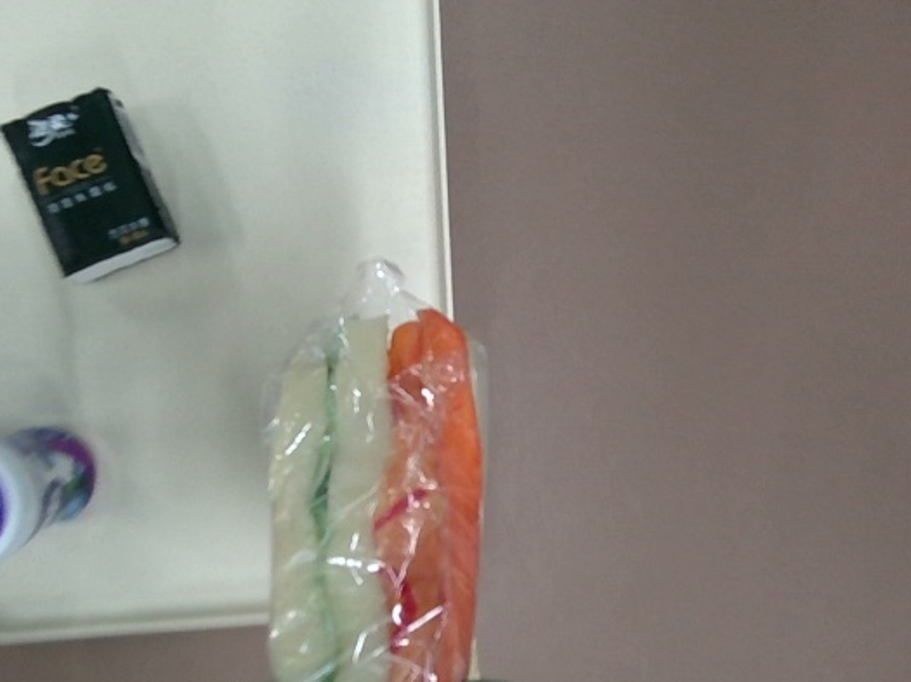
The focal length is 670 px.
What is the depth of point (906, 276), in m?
0.380
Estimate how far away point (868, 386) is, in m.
0.382
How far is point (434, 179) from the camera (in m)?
0.348
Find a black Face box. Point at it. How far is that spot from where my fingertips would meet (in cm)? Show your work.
Where the fingertips would meet: pixel (385, 647), depth: about 15.5 cm
Black Face box: pixel (87, 184), depth: about 29.7 cm
Forward = object depth - fingertip depth = 29.7 - 15.5 = 14.2 cm
Right of the fingertips: about -14.2 cm
Down from the fingertips: about -15.8 cm
Total distance = sqrt(forward^2 + right^2 + down^2) = sqrt(14.2^2 + (-14.2)^2 + (-15.8)^2) = 25.6 cm
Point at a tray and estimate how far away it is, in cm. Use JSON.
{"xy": [266, 209], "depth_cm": 34.0}
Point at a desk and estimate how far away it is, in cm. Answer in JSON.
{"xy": [698, 347], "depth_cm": 37.0}
